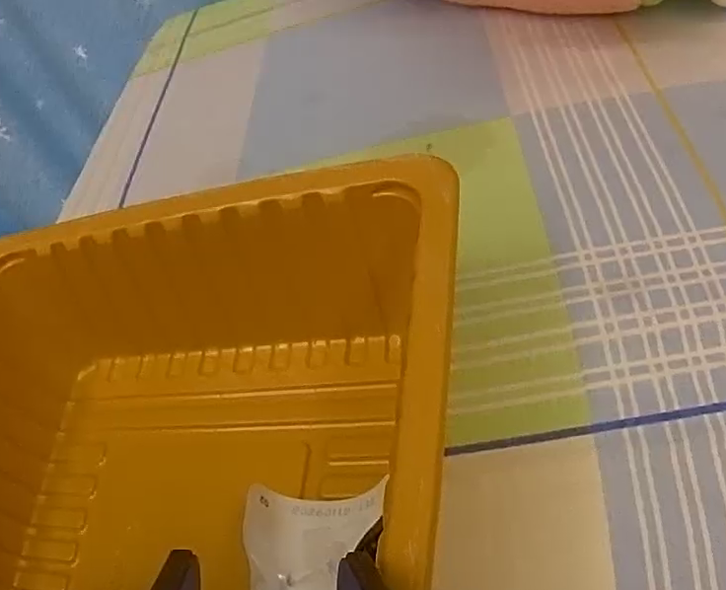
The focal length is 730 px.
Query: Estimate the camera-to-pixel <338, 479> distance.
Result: 25.4 cm
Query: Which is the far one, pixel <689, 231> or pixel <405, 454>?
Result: Pixel <689, 231>
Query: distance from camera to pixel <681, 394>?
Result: 23.8 cm
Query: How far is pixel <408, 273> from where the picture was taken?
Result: 26.6 cm
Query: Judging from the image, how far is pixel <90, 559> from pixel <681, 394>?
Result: 23.0 cm
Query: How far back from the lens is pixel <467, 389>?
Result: 26.7 cm
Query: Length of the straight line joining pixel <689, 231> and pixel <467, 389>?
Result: 11.5 cm
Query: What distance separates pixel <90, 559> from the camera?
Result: 26.1 cm
